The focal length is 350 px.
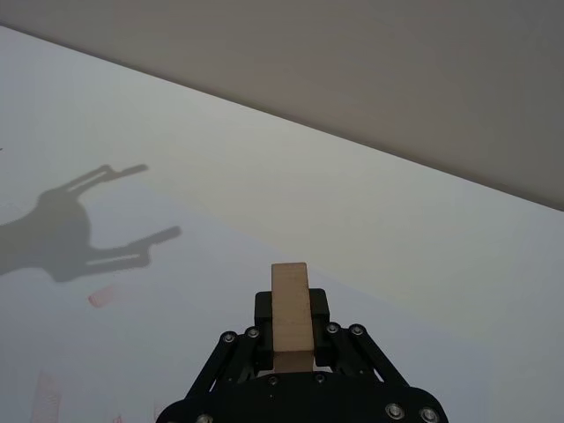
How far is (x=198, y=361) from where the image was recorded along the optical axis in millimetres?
199

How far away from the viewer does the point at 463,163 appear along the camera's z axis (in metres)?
0.339

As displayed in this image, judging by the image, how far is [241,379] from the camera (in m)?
0.120

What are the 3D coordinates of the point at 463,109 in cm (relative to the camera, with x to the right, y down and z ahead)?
(16.3, -9.2, 31.1)

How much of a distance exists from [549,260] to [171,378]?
0.290 metres

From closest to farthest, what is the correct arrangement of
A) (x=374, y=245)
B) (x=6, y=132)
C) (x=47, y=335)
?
1. (x=47, y=335)
2. (x=374, y=245)
3. (x=6, y=132)

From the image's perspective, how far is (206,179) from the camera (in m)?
0.306

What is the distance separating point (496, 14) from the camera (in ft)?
0.857

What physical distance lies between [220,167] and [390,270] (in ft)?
0.566

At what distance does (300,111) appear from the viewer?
1.279ft

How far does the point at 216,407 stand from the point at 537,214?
332mm

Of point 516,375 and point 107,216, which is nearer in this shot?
point 516,375

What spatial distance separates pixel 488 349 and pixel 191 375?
0.601 ft

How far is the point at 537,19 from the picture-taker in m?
0.253

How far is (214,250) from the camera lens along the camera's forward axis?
0.831ft

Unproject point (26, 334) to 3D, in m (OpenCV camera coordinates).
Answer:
(-0.154, 0.073, 0.205)

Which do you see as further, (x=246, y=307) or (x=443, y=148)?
(x=443, y=148)

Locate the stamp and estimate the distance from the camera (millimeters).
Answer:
[291,313], 151 millimeters
